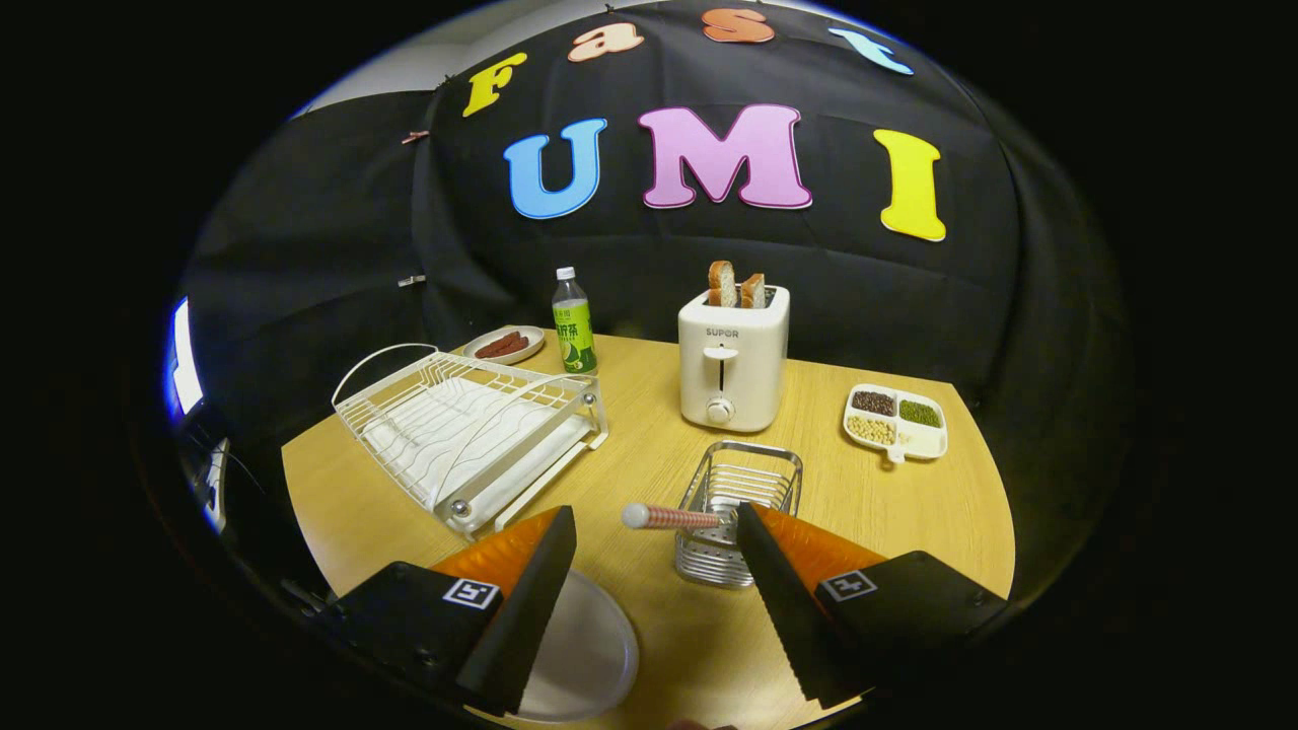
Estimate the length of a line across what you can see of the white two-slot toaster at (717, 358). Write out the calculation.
Actual size ≈ 12.3 cm
Edge pixels: (680, 358), (785, 358)
Size in the image = 785 - 680 = 105 px
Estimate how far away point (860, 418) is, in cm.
37.9
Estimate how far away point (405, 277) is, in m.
0.771
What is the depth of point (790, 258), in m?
0.584
